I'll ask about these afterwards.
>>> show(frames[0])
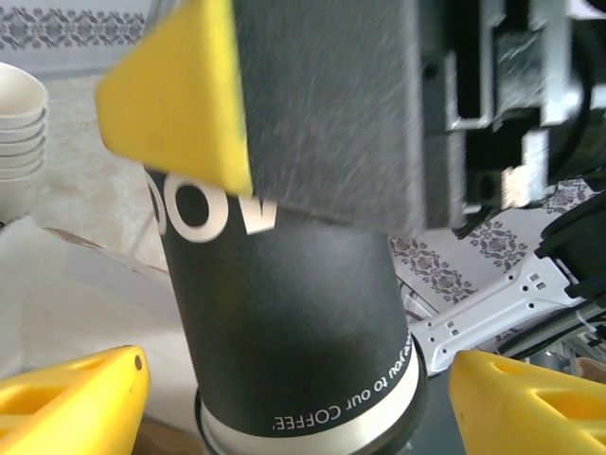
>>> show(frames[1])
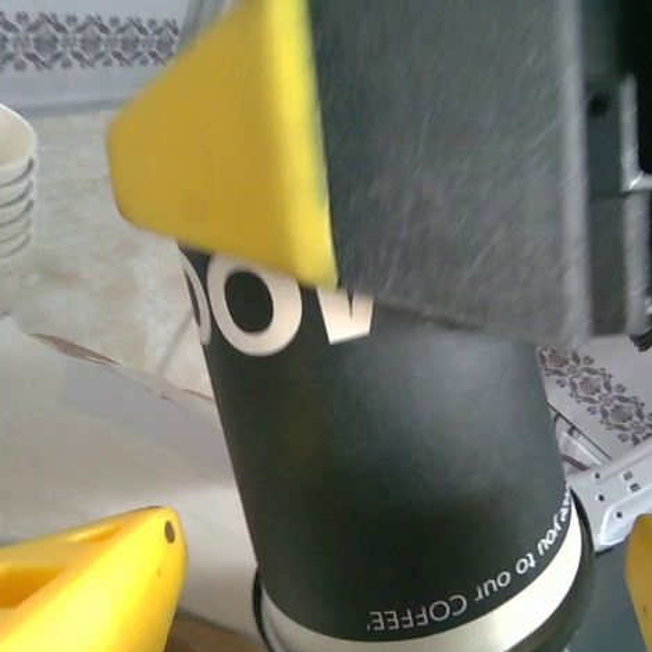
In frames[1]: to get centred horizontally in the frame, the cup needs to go right.
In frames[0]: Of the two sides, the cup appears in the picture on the left.
